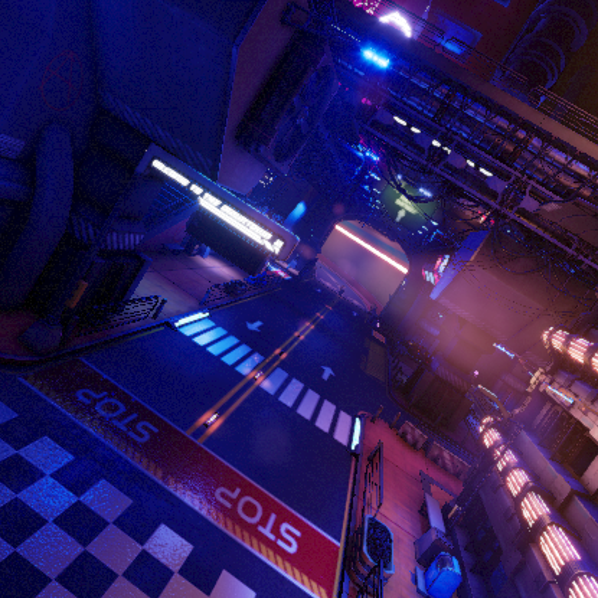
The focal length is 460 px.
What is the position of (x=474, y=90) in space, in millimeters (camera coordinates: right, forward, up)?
(9654, 23818, 11488)

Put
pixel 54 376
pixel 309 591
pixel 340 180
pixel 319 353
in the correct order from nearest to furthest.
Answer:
pixel 309 591
pixel 54 376
pixel 319 353
pixel 340 180

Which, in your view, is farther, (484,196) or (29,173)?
(484,196)

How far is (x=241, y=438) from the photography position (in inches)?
683

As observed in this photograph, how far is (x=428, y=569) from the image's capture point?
51.0 feet

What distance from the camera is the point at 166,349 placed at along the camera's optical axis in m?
20.3

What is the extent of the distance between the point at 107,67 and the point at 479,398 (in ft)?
169

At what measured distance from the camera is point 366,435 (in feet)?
78.4

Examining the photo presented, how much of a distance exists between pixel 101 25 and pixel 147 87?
2.05 metres

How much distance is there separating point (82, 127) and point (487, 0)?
71.9 meters

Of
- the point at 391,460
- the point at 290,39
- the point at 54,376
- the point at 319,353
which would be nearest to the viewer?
the point at 290,39

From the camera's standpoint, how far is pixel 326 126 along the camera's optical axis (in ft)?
79.8

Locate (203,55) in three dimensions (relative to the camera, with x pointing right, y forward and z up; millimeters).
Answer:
(-2571, 12179, 6670)

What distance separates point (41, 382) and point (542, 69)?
6139 centimetres

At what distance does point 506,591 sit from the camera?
14.3 m

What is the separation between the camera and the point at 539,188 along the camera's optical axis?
25410mm

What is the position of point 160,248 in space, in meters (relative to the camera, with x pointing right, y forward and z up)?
(-9.54, 32.49, 3.66)

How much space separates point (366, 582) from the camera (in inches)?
513

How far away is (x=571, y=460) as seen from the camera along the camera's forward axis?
1516 centimetres

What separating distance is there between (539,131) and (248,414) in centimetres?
2115

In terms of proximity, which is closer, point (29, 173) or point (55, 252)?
point (29, 173)

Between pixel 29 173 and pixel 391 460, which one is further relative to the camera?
pixel 391 460

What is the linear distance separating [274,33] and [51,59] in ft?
21.3
